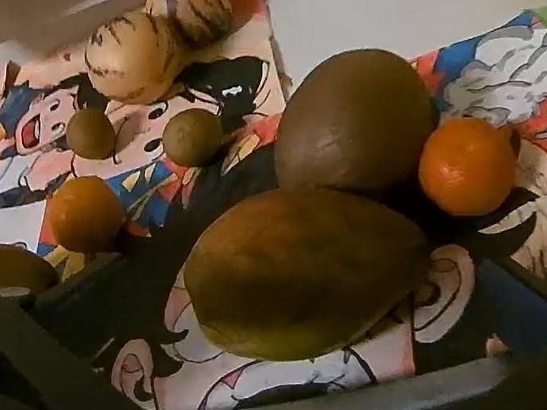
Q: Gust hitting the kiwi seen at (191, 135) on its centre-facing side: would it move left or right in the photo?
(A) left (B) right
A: A
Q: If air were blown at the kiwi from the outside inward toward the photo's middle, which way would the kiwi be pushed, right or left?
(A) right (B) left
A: A
